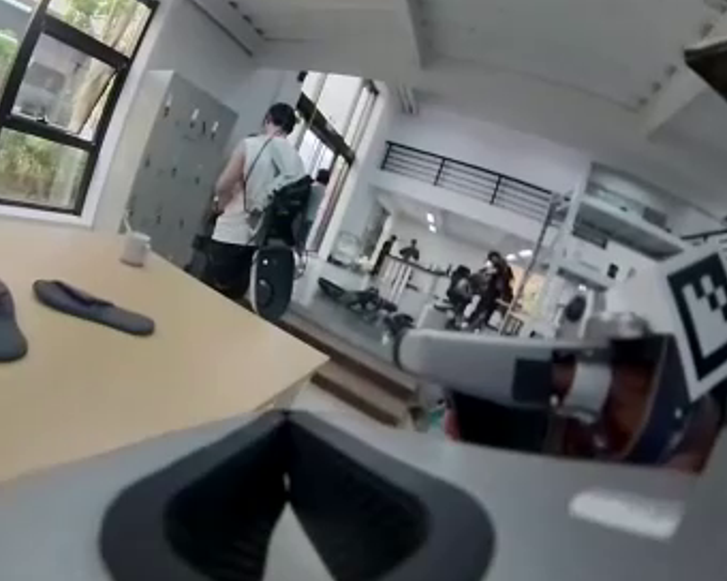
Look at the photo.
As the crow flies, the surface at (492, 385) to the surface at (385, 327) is 3.45 m.
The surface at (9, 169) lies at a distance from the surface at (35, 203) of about 0.39 m.
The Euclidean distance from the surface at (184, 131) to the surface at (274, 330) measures 2.17 m.
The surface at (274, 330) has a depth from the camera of 0.88 m.
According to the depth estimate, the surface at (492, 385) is 0.14 m from the camera.
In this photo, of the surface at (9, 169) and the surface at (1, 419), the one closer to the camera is the surface at (1, 419).
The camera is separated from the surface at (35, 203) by 1.66 m.
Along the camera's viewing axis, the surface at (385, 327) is 3.57 m out.
